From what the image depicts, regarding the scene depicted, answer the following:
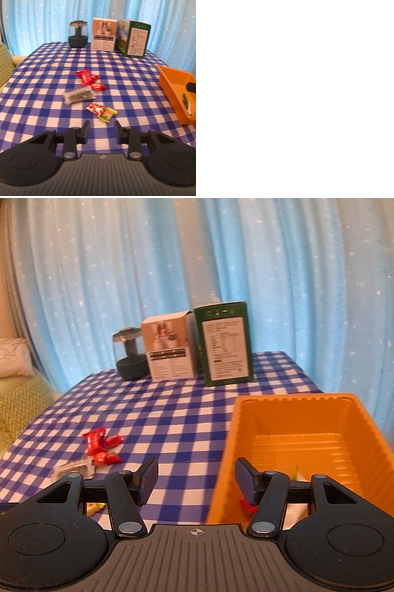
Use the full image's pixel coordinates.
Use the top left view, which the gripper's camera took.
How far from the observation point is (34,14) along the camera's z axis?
0.70 meters

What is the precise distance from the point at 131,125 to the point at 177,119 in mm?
159

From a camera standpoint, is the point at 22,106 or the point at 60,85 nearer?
the point at 22,106

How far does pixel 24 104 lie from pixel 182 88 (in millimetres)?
612

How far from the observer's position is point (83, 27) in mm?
572

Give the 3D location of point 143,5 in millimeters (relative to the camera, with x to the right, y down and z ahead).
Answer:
(322, -667, 558)

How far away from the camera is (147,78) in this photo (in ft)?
1.38

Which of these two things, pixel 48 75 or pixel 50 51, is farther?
pixel 50 51

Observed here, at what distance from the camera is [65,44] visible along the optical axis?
661mm

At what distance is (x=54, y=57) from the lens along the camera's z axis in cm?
49.2

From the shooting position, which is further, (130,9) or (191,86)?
(130,9)

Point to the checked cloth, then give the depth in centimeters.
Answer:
(45,78), 37.0 centimeters

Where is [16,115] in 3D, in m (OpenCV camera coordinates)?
(-0.222, 0.050, 0.242)

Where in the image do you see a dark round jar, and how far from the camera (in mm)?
[78,36], 592 mm

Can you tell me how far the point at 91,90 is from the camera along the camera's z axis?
316 millimetres

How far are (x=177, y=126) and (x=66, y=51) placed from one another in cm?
61.1

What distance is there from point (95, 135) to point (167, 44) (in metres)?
0.93

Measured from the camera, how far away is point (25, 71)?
395 mm

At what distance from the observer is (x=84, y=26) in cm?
55.7
